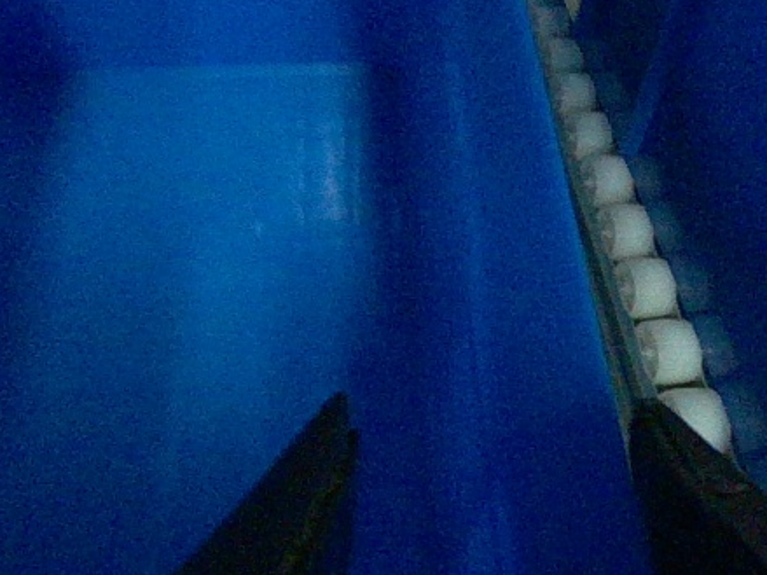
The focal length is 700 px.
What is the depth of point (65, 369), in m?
0.262
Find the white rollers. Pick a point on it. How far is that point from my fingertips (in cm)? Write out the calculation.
Where the fingertips would meet: at (495, 413), depth ~ 10.1 cm
White rollers: at (631, 261), depth ~ 34.2 cm
Forward = object depth - fingertip depth = 34.2 - 10.1 = 24.1 cm
Right of the fingertips ~ 8.8 cm
Down from the fingertips ~ -2.0 cm
Distance = sqrt(forward**2 + right**2 + down**2) = sqrt(24.1**2 + 8.8**2 + (-2.0)**2) = 25.7 cm
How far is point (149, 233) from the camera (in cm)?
29.1
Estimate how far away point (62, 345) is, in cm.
26.7
